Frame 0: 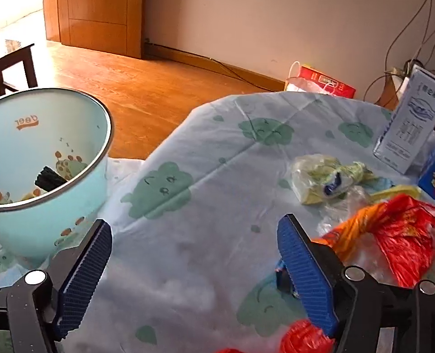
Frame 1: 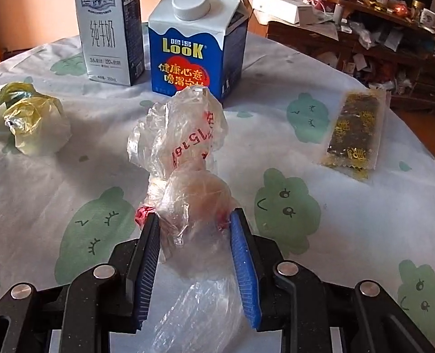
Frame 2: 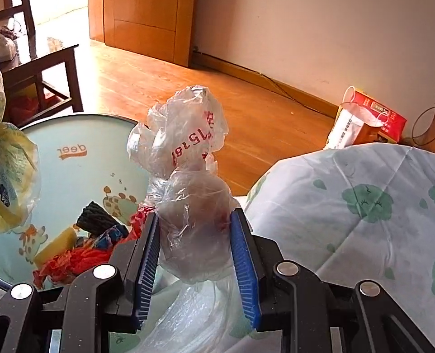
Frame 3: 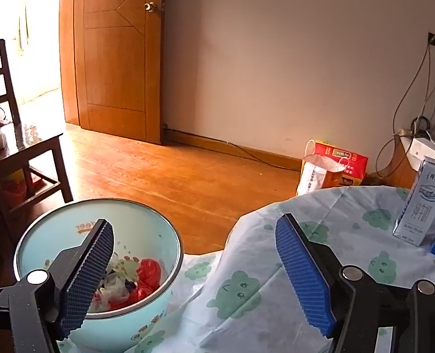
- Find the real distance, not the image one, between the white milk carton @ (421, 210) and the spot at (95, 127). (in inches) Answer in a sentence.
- Going straight from the white milk carton @ (421, 210) to the spot at (95, 127) covers 87.5 inches.
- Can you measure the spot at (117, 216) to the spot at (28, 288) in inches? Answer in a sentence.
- Going straight from the spot at (117, 216) to the spot at (28, 288) covers 14.7 inches.
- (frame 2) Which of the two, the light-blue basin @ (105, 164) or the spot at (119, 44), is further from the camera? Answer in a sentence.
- Comparing the light-blue basin @ (105, 164) with the spot at (119, 44), the object at greater depth is the spot at (119, 44).
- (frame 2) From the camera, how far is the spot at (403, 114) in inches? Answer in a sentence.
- The depth of the spot at (403, 114) is 53.2 inches.
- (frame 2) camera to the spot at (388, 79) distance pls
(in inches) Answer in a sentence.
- The distance between the lens and the spot at (388, 79) is 50.6 inches.
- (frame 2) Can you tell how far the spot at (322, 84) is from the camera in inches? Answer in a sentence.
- The range from the camera to the spot at (322, 84) is 59.7 inches.
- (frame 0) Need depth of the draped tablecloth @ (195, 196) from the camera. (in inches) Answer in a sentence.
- The camera is separated from the draped tablecloth @ (195, 196) by 8.9 inches.
